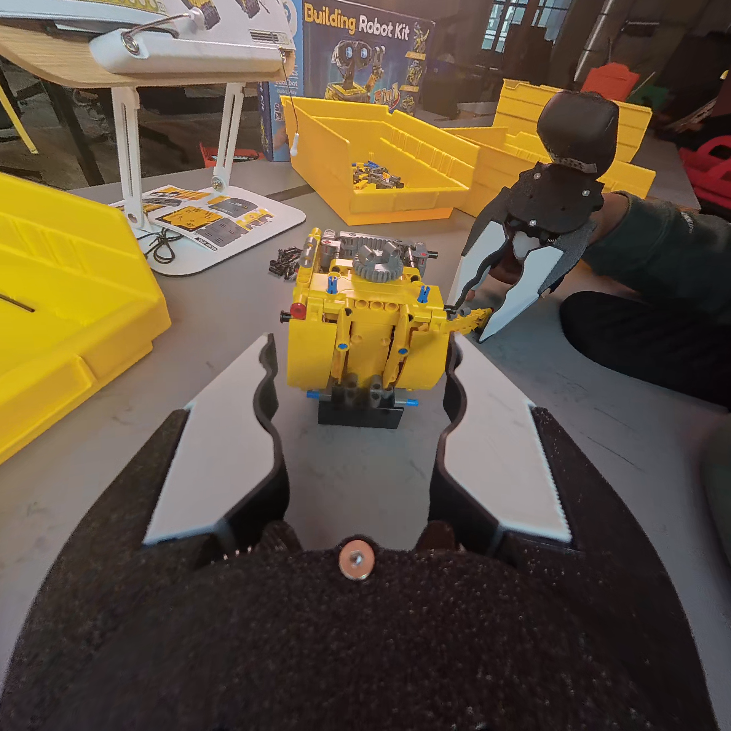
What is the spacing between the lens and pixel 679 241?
1.069 ft

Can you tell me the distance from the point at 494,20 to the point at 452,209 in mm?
5021

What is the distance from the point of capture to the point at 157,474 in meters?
0.07

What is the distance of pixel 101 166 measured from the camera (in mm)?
1991

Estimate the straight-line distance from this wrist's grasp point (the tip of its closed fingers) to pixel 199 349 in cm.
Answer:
16.6

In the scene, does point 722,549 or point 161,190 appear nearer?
point 722,549

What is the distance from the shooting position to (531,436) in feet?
0.27

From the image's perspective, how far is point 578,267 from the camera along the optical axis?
1.484 feet

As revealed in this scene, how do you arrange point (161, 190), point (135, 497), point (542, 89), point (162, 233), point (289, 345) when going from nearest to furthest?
point (135, 497) → point (289, 345) → point (162, 233) → point (161, 190) → point (542, 89)

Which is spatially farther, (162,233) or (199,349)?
(162,233)

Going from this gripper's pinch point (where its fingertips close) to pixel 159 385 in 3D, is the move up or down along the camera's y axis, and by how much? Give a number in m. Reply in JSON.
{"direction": "down", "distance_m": 0.029}

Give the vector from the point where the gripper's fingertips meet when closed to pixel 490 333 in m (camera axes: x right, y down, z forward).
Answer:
(0.120, -0.016, 0.140)

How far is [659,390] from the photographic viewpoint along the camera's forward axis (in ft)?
0.94

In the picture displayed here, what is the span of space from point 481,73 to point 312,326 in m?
4.69

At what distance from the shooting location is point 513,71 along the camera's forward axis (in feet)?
12.23

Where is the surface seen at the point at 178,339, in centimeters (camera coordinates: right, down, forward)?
(-15.4, -2.1, 25.3)

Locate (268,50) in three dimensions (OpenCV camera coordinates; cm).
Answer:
(-9.8, -32.0, 31.2)

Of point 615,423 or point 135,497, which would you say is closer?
point 135,497

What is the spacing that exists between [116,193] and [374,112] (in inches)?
18.42

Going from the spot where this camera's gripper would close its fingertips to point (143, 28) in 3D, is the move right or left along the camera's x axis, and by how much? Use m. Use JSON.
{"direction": "left", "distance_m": 0.152}

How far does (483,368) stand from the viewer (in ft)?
0.35

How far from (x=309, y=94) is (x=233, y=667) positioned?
2.390 feet

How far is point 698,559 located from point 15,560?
1.219 feet

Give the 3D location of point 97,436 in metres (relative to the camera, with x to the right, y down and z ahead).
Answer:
(-0.166, 0.044, 0.190)

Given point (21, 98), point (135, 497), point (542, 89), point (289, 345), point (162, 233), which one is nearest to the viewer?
point (135, 497)

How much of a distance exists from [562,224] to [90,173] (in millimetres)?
2129

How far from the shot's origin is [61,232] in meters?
0.20
